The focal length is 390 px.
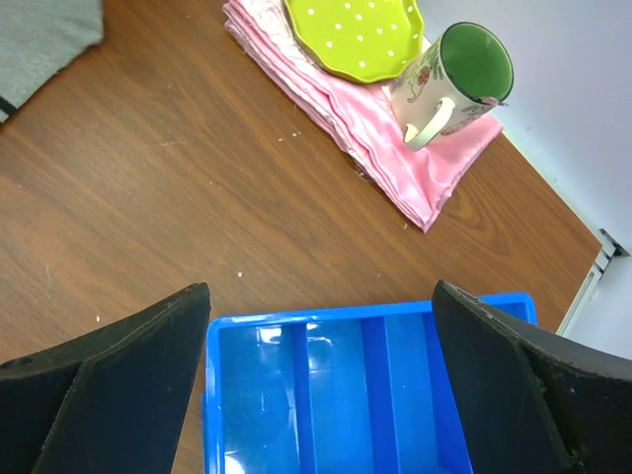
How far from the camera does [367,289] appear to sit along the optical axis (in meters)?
0.461

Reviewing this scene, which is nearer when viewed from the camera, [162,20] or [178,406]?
[178,406]

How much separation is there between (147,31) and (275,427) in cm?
45.5

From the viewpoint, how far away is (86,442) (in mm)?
73

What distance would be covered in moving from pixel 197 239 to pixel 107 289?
0.323ft

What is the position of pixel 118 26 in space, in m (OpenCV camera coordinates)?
(-0.228, -0.240, 0.424)

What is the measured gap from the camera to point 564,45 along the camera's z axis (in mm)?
474

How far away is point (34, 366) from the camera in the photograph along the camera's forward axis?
7.0cm

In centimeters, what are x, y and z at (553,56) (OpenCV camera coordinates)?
(29.3, -23.8, 49.0)

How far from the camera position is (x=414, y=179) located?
1.601ft

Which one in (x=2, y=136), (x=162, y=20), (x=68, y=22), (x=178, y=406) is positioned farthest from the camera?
(x=162, y=20)

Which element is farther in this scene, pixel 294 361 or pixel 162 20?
pixel 162 20

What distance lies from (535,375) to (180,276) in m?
0.372

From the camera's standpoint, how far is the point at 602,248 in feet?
2.037

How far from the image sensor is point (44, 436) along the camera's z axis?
0.207ft

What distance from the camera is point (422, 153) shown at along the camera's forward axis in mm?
491

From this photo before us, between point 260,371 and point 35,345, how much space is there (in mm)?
207

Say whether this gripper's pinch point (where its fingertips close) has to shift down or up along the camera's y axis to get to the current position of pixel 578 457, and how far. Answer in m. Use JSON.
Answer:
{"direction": "down", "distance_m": 0.020}

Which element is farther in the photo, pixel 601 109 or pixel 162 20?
pixel 601 109

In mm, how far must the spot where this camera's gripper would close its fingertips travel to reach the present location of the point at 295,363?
280

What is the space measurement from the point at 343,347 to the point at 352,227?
0.140 meters

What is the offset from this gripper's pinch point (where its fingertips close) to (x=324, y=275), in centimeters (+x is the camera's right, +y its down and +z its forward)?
(0.2, 1.9, 29.8)

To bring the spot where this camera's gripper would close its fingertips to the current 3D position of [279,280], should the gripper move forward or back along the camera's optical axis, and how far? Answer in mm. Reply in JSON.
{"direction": "forward", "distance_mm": 281}

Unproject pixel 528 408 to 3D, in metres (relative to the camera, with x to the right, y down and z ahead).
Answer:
(0.043, 0.035, 0.081)

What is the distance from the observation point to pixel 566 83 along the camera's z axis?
504 mm

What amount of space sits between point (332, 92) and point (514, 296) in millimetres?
310

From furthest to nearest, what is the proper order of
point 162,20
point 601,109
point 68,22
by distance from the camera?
point 601,109, point 162,20, point 68,22
